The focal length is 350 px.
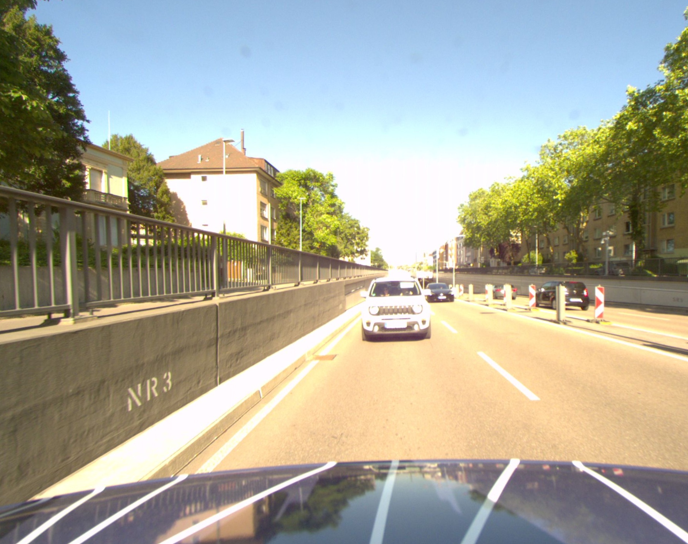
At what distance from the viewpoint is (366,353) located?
26.8ft

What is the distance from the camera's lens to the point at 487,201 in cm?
6336

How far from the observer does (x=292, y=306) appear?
27.9ft

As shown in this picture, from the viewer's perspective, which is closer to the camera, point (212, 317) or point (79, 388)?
point (79, 388)

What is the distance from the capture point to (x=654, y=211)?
33.5 metres

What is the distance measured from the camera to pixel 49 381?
2.78 metres

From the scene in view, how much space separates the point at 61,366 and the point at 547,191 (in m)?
48.4

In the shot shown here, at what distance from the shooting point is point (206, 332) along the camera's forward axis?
15.6 feet

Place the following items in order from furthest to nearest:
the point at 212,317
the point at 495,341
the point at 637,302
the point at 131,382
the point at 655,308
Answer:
1. the point at 637,302
2. the point at 655,308
3. the point at 495,341
4. the point at 212,317
5. the point at 131,382

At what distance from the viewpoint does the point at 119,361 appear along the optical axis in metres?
3.39

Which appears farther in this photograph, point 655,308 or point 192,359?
point 655,308

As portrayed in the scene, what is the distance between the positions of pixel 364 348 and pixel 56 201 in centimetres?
1949

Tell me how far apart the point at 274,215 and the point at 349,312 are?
3375cm

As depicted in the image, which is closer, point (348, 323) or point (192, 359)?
point (192, 359)

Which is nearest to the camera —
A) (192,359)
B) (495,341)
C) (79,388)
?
(79,388)

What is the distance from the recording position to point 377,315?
864cm

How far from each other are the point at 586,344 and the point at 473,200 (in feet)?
211

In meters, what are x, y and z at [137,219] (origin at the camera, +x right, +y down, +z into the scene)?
(-18.91, -4.83, 36.69)

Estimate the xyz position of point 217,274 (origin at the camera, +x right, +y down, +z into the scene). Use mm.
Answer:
(-1889, 45, 5824)

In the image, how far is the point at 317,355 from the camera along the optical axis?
8244mm

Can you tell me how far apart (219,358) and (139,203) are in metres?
37.2

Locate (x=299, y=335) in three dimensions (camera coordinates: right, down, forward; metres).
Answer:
(-1.03, 1.60, 9.03)

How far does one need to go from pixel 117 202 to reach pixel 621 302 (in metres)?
37.6
